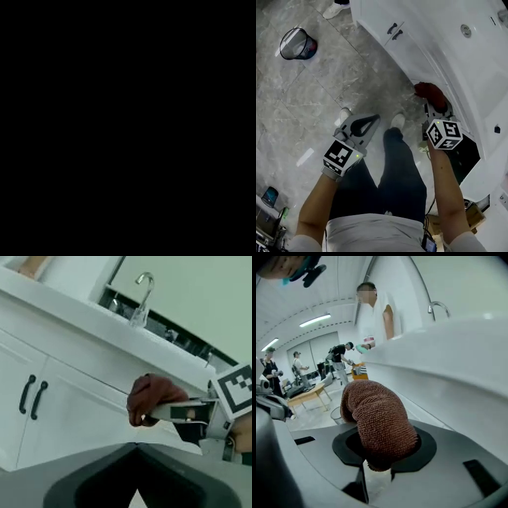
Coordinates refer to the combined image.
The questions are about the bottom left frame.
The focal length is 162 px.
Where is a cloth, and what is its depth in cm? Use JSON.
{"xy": [149, 396], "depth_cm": 26.0}
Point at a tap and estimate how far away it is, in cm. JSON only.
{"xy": [139, 315], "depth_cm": 70.6}
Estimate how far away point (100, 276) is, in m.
0.761
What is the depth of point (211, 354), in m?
1.074
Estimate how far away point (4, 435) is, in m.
0.415
